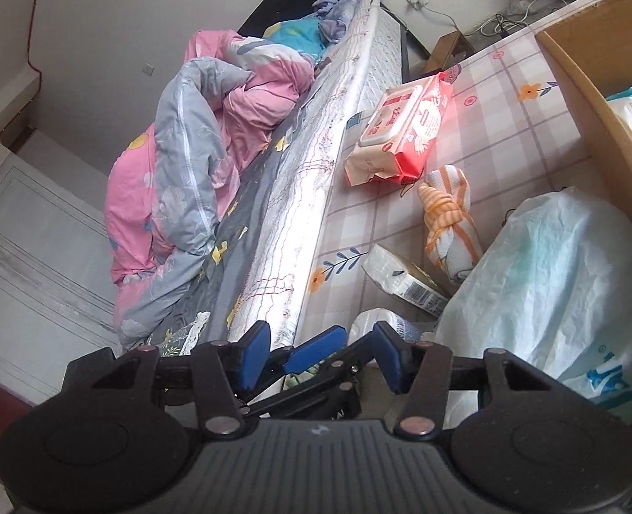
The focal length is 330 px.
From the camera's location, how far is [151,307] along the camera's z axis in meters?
0.985

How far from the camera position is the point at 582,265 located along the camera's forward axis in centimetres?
11.0

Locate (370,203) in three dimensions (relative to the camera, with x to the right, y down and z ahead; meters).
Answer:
(0.075, -0.075, 0.453)

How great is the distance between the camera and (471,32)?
4.368 ft

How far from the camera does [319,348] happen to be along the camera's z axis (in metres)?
0.239

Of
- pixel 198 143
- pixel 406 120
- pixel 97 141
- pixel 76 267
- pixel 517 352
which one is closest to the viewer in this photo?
pixel 517 352

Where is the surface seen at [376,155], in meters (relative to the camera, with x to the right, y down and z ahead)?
(0.077, -0.129, 0.403)

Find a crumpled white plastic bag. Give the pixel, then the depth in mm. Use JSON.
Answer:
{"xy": [550, 273], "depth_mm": 118}

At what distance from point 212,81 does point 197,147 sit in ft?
0.820

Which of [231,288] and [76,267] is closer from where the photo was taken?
[231,288]

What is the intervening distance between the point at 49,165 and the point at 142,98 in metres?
1.580

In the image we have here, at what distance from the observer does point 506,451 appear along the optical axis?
44mm

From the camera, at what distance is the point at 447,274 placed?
25.7 cm

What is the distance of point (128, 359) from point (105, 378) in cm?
1.0

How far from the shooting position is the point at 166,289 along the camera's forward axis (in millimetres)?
961

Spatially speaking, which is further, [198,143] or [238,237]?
[198,143]

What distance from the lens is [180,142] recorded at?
2.660ft

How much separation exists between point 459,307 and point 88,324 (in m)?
2.781
